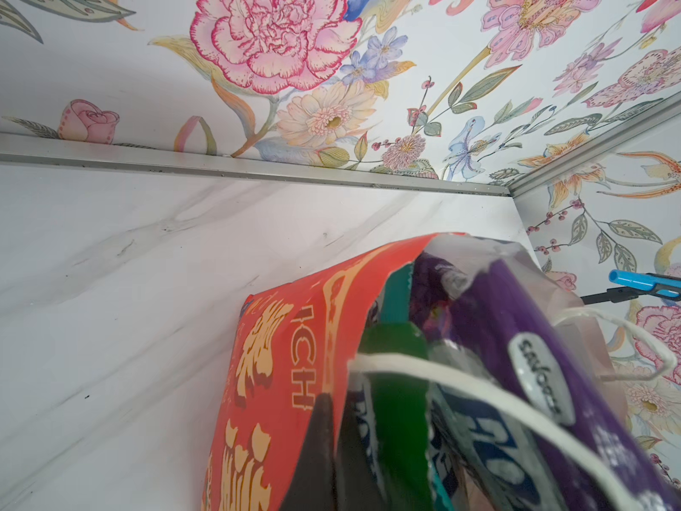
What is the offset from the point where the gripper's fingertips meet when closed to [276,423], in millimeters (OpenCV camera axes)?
(-24, 18, 27)

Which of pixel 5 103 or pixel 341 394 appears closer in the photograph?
pixel 341 394

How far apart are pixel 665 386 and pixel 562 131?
548 millimetres

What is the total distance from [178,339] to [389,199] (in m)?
0.38

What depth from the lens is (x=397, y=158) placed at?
1.773 ft

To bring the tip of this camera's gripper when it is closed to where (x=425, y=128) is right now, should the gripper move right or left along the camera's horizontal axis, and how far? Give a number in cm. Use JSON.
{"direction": "right", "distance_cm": 14.7}

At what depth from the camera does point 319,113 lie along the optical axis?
381 mm

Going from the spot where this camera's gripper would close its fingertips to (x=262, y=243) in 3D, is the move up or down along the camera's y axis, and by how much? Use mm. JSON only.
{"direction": "up", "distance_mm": 63}

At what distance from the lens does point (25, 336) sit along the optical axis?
22.9cm

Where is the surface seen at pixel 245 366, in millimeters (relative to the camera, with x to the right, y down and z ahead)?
(-60, 65, 181)

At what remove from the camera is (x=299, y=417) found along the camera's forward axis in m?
0.10

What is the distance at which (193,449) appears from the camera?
26.5cm

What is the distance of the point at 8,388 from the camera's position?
21.6 cm

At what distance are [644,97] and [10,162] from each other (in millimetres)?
965

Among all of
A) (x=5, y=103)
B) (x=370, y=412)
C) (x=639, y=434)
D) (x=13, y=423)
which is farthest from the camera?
(x=639, y=434)

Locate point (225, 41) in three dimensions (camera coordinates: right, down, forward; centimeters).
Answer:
(-10.9, -18.9, 26.4)

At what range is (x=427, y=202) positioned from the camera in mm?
571

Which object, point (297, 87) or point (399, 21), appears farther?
point (297, 87)

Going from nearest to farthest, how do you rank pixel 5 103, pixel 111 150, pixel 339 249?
pixel 5 103 → pixel 111 150 → pixel 339 249

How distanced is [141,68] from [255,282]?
0.23m

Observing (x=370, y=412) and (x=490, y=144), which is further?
(x=490, y=144)

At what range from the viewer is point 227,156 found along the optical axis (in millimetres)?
397

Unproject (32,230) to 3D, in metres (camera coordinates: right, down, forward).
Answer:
(-0.279, -0.021, 0.251)

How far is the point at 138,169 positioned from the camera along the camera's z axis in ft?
1.06

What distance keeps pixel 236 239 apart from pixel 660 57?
2.308ft

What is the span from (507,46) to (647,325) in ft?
2.15

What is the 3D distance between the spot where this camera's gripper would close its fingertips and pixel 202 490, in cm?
25.1
